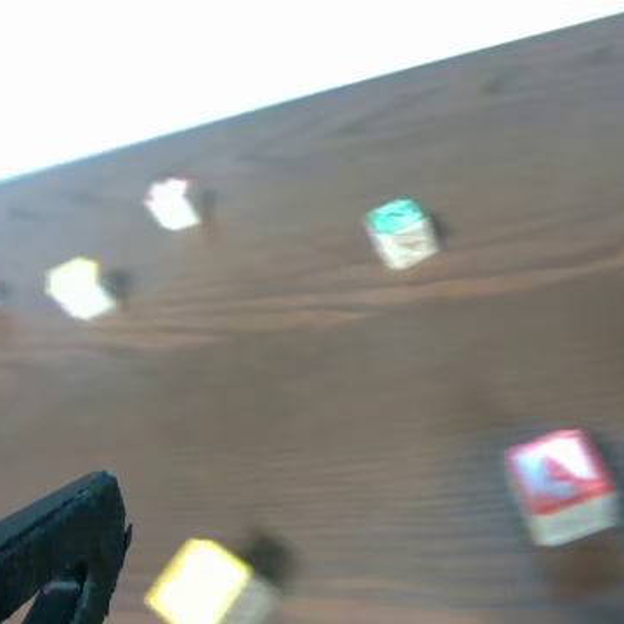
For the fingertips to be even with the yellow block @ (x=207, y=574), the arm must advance 9.0 cm.
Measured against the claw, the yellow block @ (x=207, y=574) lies left.
